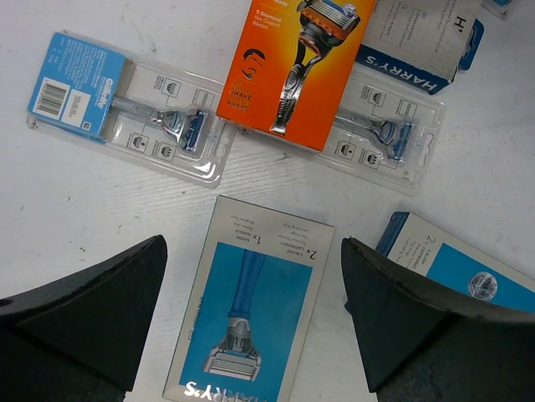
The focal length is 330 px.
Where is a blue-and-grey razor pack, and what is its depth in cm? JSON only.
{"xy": [251, 310], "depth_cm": 29.7}
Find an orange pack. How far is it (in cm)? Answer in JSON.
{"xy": [293, 67], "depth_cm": 28.1}
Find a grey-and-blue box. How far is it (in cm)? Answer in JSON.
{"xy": [422, 46], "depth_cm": 30.6}
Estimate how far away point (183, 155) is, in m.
0.324
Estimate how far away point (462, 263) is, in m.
0.306
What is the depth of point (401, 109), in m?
0.338
